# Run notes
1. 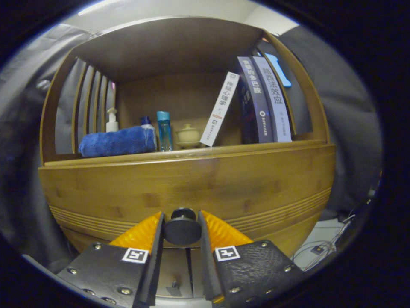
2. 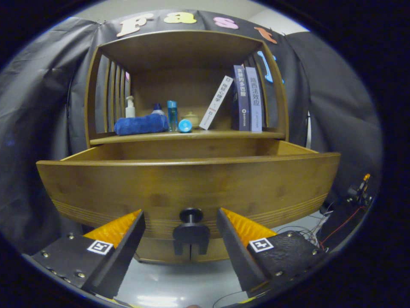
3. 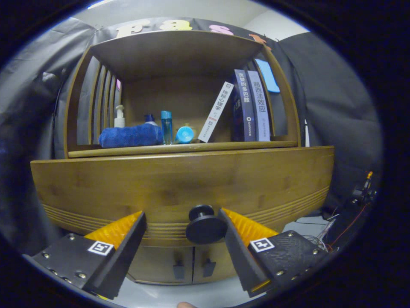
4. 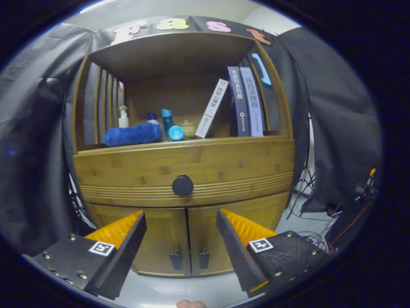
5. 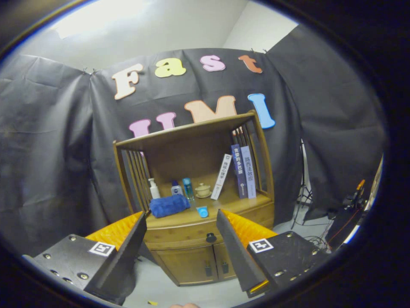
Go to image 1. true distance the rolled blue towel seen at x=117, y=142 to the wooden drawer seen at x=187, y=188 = 7.9 inches
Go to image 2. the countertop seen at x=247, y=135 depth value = 13.2 inches
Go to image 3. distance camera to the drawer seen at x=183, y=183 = 5.7 inches
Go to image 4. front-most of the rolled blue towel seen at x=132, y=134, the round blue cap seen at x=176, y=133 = the round blue cap
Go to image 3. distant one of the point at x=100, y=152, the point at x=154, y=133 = the point at x=154, y=133
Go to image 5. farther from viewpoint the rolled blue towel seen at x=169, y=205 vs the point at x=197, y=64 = the point at x=197, y=64
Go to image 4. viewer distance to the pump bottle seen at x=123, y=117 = 19.7 inches
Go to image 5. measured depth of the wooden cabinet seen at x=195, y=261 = 17.5 inches
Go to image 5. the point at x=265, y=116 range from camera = 38.6 inches
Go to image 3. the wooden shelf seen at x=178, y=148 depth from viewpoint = 9.5 inches
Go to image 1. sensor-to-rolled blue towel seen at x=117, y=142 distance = 9.8 inches
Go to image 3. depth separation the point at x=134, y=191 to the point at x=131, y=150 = 3.5 inches
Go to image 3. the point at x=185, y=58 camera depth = 16.4 inches
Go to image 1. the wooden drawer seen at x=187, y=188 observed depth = 5.9 inches
